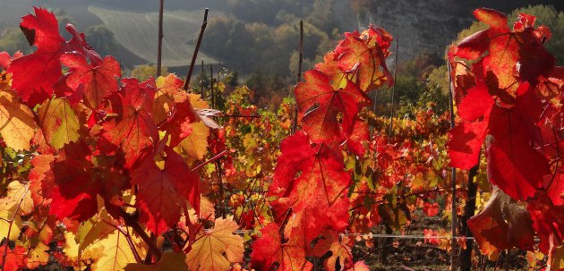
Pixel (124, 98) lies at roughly 1.57m from the camera.
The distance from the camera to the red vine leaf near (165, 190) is 1.44m.
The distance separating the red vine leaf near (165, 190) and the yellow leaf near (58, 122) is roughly 0.31m.
